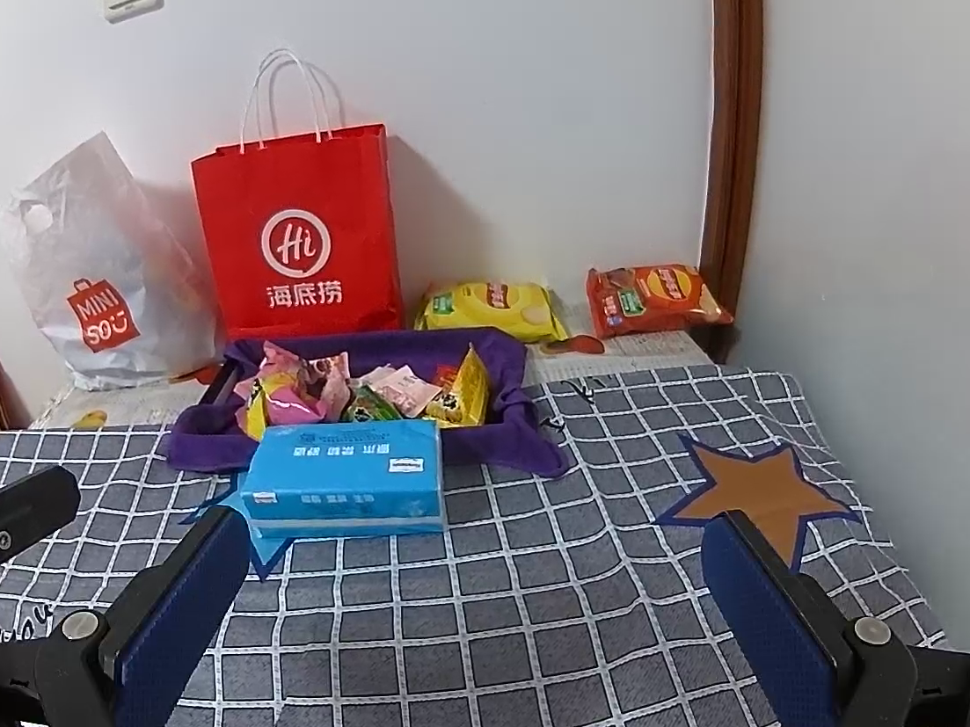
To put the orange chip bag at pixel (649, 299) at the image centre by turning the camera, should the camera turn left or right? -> Right.
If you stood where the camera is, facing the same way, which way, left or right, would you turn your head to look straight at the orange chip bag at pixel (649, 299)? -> Right.
